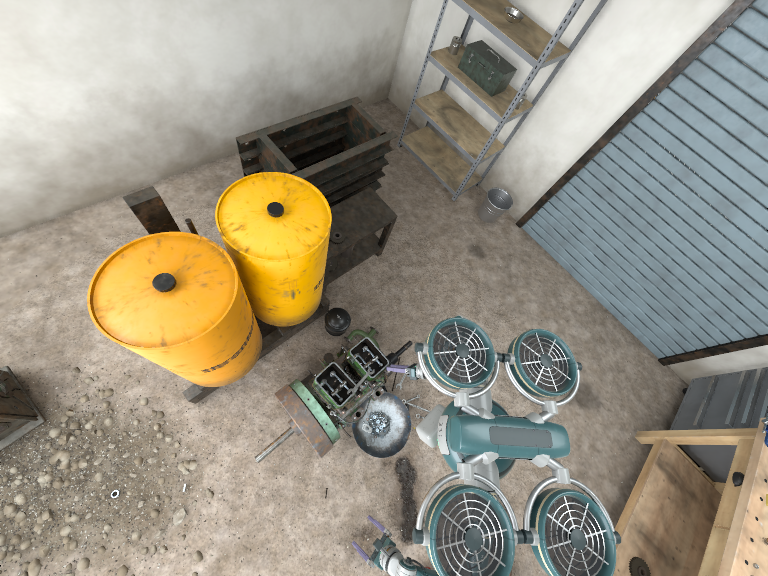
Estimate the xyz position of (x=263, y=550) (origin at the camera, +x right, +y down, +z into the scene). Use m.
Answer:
(-0.678, 1.478, 1.771)

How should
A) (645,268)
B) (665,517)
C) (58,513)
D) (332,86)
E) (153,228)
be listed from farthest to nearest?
(332,86) → (645,268) → (665,517) → (58,513) → (153,228)

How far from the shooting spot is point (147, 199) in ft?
4.29

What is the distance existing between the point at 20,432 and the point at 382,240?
2461 mm

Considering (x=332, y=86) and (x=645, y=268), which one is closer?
(x=645, y=268)

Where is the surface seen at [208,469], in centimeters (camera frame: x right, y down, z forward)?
(-104.3, 107.9, 187.0)

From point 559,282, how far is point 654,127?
1.44m

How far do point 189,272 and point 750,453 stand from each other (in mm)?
3170

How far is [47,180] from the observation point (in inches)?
81.64

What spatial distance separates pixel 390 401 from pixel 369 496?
1.921ft

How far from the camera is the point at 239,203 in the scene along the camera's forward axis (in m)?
1.42

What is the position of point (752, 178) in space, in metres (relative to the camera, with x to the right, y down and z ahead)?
(2.286, -0.679, 1.952)

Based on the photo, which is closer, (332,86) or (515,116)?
(515,116)

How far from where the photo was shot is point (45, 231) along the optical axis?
2230 millimetres

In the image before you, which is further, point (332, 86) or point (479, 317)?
point (332, 86)

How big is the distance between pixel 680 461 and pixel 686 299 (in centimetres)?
124.6

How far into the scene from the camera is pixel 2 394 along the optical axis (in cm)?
164.0

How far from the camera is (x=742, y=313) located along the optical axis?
2349 mm

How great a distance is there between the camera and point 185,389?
2.02 meters

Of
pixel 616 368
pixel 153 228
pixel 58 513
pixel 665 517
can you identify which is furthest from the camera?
pixel 616 368

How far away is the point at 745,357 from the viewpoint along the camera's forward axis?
251.0 centimetres

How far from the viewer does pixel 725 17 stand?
1.70 meters

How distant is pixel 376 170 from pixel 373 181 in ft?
0.48
